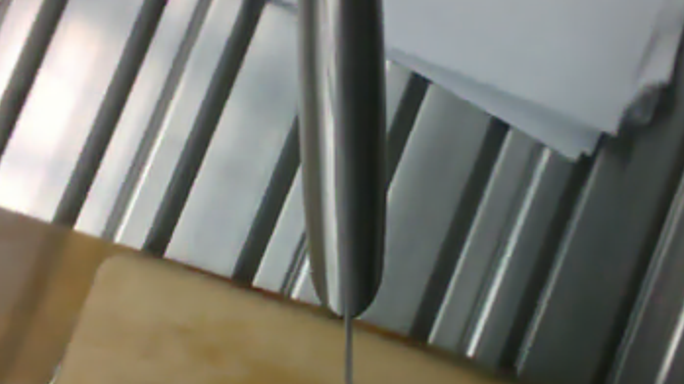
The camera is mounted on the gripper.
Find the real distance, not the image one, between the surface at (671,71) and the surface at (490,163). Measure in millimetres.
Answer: 84 mm
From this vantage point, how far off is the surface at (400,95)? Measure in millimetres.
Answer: 384 mm
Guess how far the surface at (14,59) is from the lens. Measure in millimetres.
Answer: 388 mm
